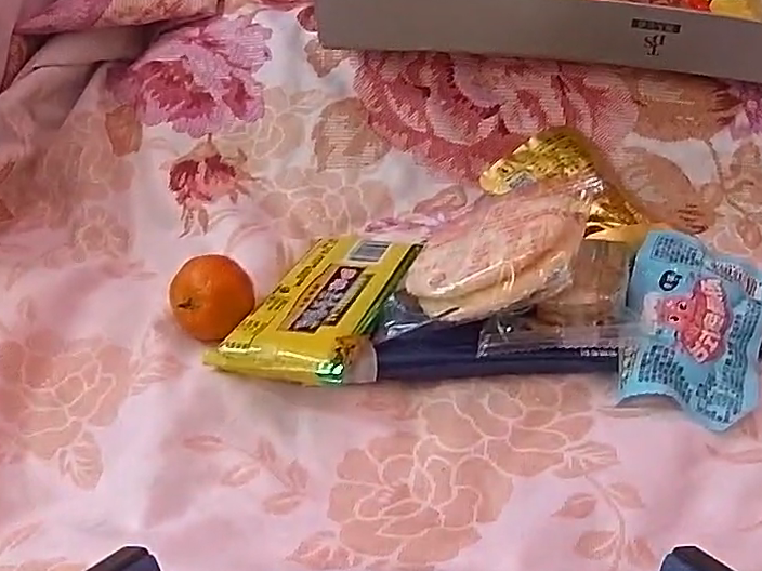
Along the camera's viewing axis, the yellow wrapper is 32 cm out.
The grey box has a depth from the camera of 36 cm.
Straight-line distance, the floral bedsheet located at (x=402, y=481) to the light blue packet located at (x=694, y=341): 13 cm.
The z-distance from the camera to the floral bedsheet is 29 cm.
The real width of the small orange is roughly 4 cm.
